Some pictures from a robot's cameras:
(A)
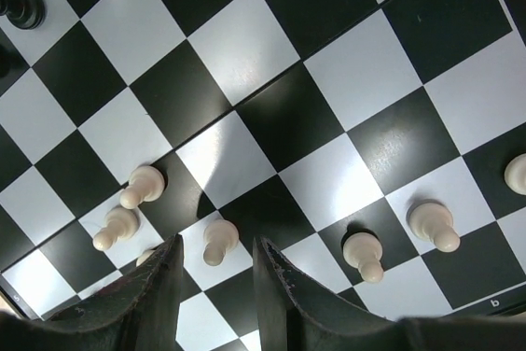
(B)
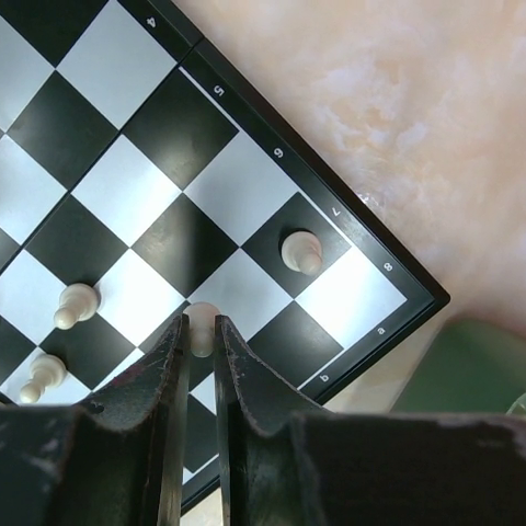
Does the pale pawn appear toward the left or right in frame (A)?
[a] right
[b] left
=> a
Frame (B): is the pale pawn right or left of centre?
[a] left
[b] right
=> a
